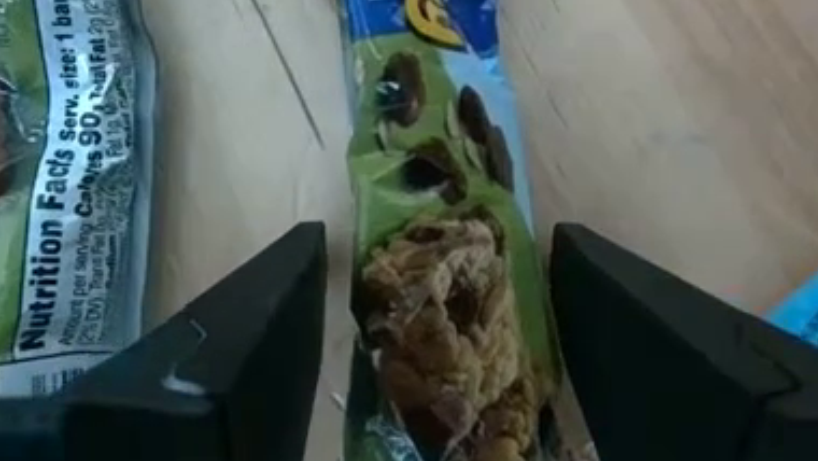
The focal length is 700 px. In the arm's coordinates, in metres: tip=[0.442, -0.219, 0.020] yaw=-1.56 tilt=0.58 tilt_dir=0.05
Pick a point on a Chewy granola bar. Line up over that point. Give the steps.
Chewy granola bar: at (422, 147)
Going straight down, the gripper lands at: (440, 253)
Offset right in the picture ≈ -0.003 m
Offset up in the picture ≈ 0.011 m
Picture right, in the arm's axes = (cos(yaw), sin(yaw)) = (cos(-1.56), sin(-1.56)) = (0.011, -1.000)
Picture up, in the arm's axes = (-sin(yaw), cos(yaw)) = (1.000, 0.011)
Move = offset right × picture right + offset up × picture up = -0.003 × (0.011, -1.000) + 0.011 × (1.000, 0.011) = (0.011, 0.003) m
New position = tip + move = (0.442, -0.219) + (0.011, 0.003) = (0.453, -0.216) m
Length of the move = √(0.011² + 0.003²) = 0.011 m
Already lined up (within 0.02 m)? 0.011 < 0.02, so yes
